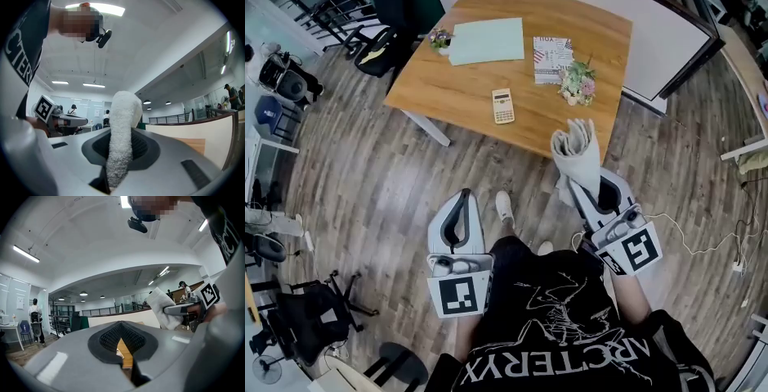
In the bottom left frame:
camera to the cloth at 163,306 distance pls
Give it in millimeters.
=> 190 millimeters or so.
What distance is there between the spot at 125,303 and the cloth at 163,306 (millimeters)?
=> Best guess: 7185 millimeters.
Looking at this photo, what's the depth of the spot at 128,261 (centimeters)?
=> The spot at 128,261 sits about 155.1 centimeters away.
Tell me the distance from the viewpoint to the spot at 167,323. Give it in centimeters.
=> About 16.9 centimeters.
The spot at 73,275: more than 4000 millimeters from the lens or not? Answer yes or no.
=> No
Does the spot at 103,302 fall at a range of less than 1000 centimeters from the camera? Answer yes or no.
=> Yes
